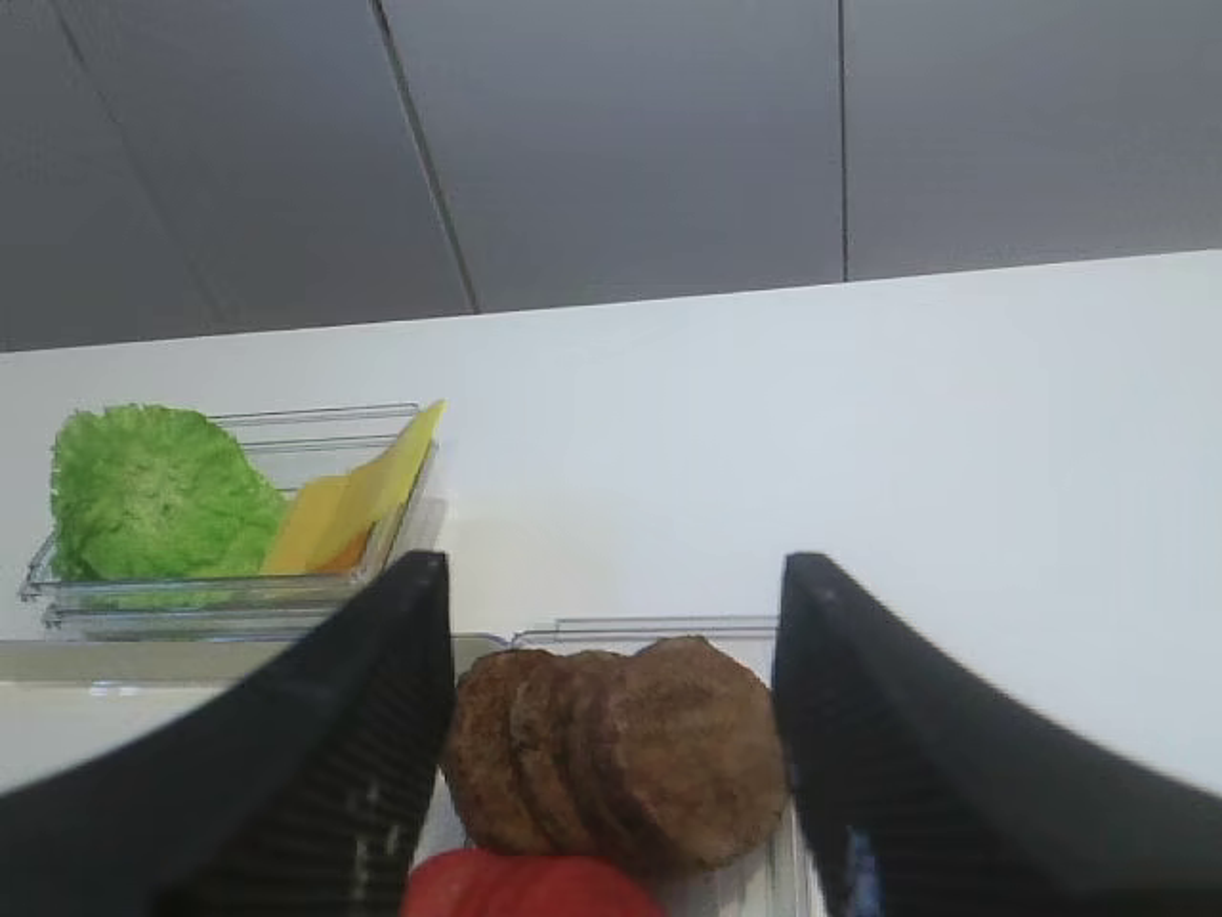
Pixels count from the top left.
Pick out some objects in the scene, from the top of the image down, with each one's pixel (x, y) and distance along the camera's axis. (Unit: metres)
green lettuce: [140, 491]; 0.545 m
yellow cheese slice: [329, 514]; 0.542 m
brown burger patty: [541, 711]; 0.385 m
brown burger patty: [688, 755]; 0.377 m
brown burger patty: [478, 767]; 0.369 m
brown burger patty: [615, 841]; 0.362 m
red tomato: [442, 883]; 0.336 m

